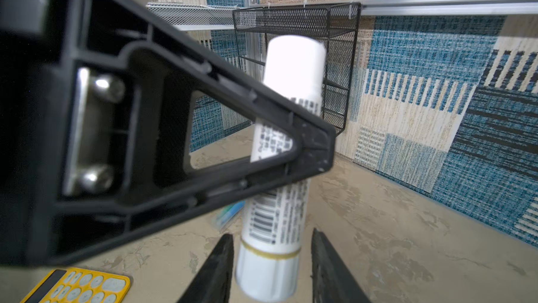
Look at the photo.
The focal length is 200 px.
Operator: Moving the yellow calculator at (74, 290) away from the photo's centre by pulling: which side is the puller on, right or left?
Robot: left
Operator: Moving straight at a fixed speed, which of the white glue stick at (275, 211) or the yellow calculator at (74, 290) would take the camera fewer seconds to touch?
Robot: the white glue stick
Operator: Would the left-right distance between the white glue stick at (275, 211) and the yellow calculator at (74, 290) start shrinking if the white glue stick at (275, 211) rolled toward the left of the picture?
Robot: yes
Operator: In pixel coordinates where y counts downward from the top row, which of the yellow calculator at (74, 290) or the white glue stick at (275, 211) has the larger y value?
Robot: the yellow calculator
